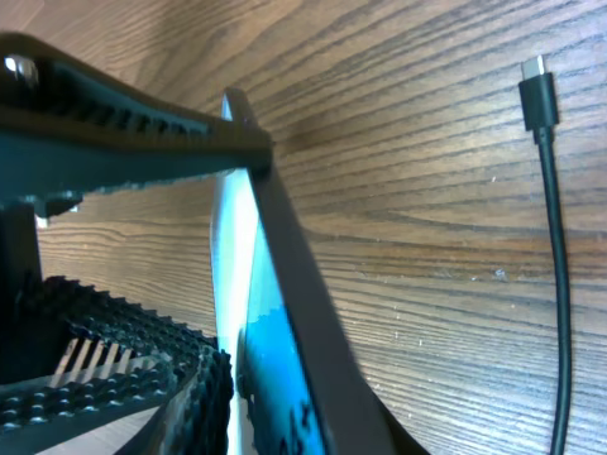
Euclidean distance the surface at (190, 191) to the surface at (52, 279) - 15.4 centimeters.
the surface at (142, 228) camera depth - 33.3 centimeters.
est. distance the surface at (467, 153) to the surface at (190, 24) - 19.7 centimeters.
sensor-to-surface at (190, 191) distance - 29.3 centimeters.
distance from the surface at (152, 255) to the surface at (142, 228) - 2.5 centimeters.
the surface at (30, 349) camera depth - 12.4 centimeters.
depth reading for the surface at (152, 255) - 33.1 centimeters.
